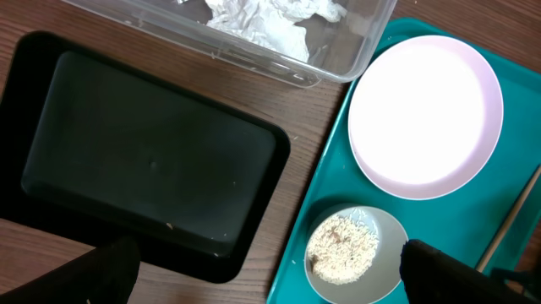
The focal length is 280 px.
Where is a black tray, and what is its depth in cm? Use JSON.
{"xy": [136, 160], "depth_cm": 30.9}
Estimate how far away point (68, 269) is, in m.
0.066
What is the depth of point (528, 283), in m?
0.281
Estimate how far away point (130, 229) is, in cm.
32.1
